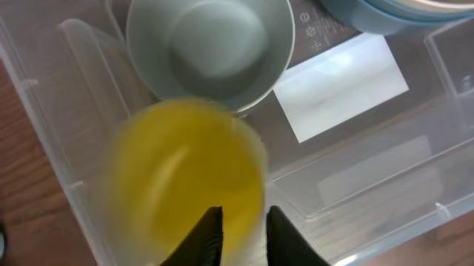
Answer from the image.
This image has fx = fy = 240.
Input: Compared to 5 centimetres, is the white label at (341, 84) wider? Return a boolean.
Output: True
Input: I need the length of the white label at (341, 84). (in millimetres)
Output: My estimate is 121 millimetres.
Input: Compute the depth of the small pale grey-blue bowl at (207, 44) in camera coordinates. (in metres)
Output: About 0.218 metres.
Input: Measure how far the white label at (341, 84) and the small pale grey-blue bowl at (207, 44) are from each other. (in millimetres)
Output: The distance is about 134 millimetres.
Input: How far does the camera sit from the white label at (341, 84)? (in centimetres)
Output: Close to 23.7 centimetres.
